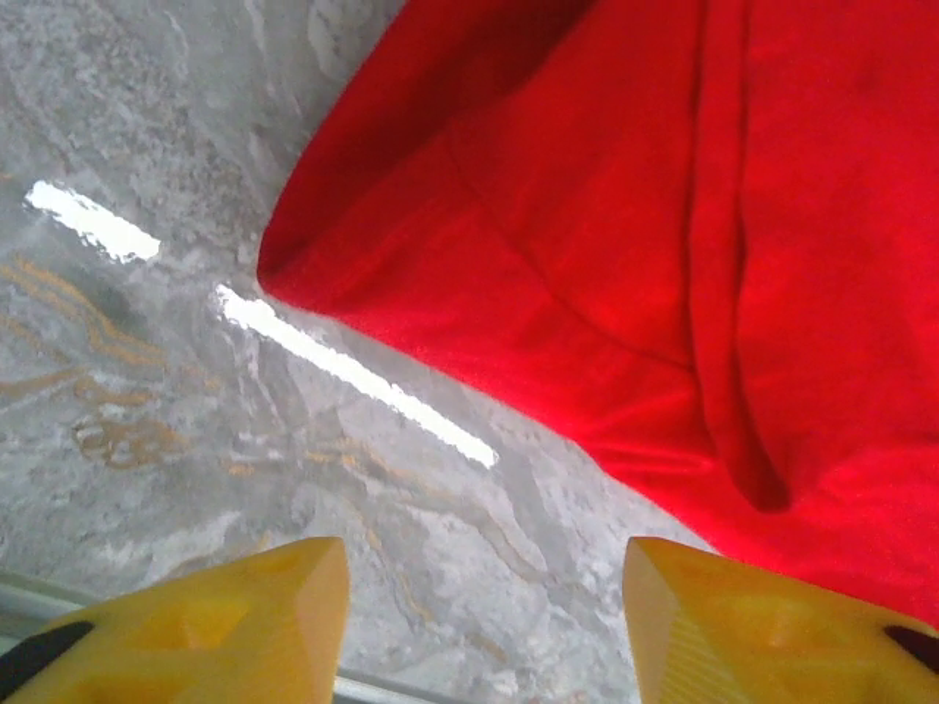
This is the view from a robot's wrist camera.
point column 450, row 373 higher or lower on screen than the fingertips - Higher.
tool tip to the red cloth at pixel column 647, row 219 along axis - 2.6 in.
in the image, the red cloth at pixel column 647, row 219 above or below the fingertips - Above.
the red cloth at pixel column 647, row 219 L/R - Right.
